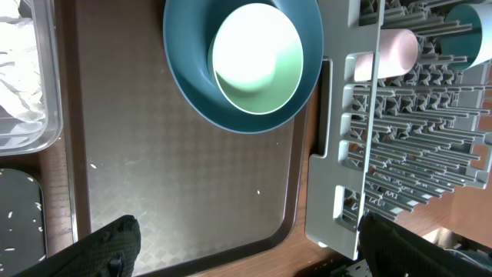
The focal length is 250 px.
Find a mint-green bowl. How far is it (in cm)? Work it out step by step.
Pixel: (257, 57)
Edges: (216, 79), (299, 38)
Size in the image = √((299 − 216)² + (79 − 38)²) = 93 px
True size ≈ 11.2 cm
Distance = focal length × true size ÷ size in the image = 250 × 11.2 ÷ 93 = 30.1 cm
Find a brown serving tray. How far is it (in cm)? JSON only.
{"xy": [177, 177], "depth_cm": 30.9}
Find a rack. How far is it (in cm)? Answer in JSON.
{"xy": [327, 185], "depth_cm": 39.3}
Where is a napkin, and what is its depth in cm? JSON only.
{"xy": [18, 77], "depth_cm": 19.6}
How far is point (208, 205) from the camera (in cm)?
34.0
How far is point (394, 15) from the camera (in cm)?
32.8
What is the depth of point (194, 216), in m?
0.33
